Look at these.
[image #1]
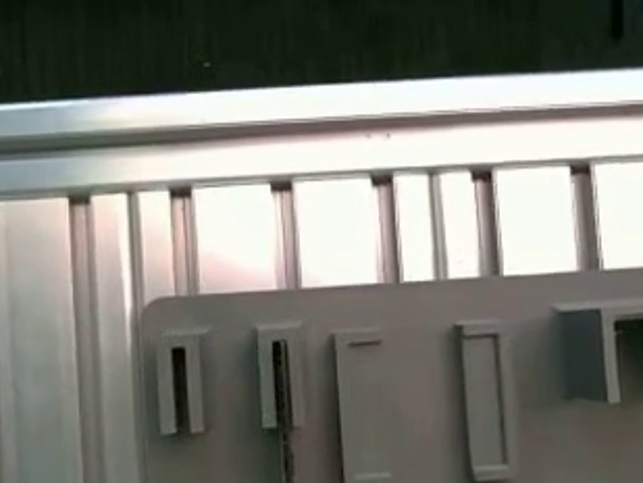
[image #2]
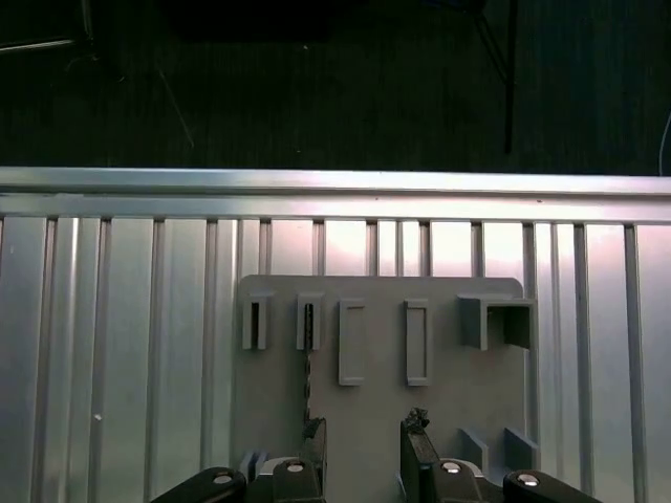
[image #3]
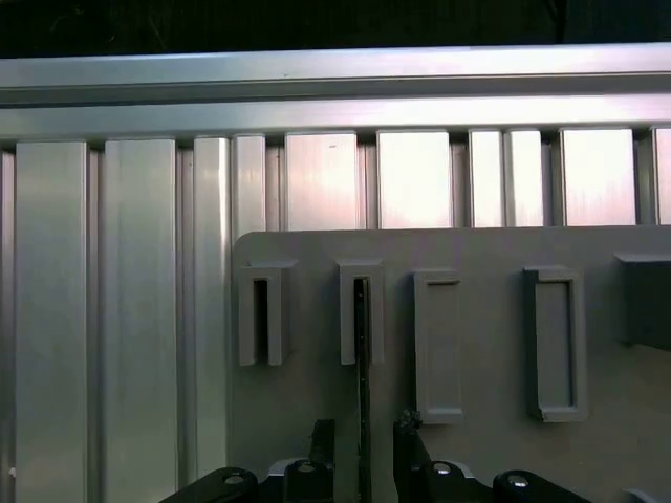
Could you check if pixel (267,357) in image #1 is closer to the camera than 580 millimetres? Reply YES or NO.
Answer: YES.
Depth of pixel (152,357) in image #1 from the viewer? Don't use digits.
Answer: Three hundred eight millimetres.
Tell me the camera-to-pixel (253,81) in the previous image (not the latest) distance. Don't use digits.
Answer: One thousand one hundred ninety-seven millimetres.
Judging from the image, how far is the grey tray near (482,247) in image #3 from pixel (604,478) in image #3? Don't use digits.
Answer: One hundred seven millimetres.
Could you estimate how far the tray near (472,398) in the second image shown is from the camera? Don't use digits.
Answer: Two hundred ninety-eight millimetres.
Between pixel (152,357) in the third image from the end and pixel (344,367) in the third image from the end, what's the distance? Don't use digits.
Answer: Seventy-two millimetres.
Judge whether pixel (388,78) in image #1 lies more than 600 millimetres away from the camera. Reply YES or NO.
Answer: YES.
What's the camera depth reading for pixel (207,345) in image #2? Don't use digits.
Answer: Three hundred two millimetres.
